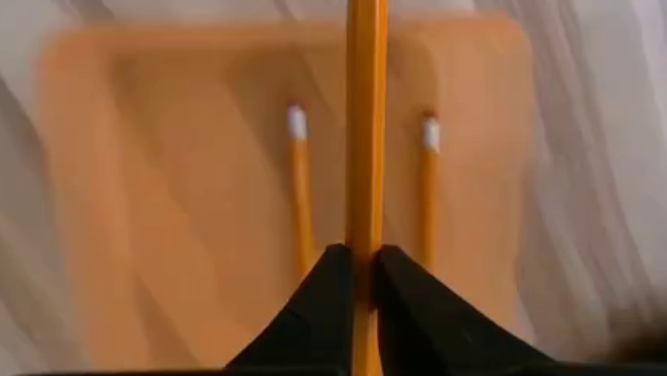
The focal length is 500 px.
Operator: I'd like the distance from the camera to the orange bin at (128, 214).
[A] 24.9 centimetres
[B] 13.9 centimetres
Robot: [A]
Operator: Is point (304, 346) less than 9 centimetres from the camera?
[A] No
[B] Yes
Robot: [B]
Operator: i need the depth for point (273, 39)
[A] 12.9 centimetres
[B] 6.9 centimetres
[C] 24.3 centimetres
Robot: [C]
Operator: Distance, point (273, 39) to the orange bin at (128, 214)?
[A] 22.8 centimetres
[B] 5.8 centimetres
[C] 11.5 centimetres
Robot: [C]
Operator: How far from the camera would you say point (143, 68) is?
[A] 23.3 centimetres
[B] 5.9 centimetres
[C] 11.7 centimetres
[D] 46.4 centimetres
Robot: [A]
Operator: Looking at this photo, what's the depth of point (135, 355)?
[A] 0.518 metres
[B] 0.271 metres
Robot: [B]
